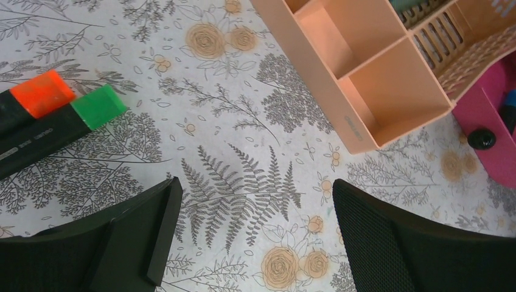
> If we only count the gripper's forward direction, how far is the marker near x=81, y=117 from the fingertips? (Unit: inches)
That'd be 2.6 in.
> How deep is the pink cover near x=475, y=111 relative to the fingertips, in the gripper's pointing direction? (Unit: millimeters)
190 mm.
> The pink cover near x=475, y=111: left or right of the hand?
The pink cover near x=475, y=111? right.
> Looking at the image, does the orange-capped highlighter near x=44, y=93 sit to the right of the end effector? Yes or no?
no
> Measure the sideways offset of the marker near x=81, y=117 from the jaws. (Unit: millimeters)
I'd say 136 mm to the left.
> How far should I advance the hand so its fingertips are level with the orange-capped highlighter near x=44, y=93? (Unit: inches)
Still 3.0 in.
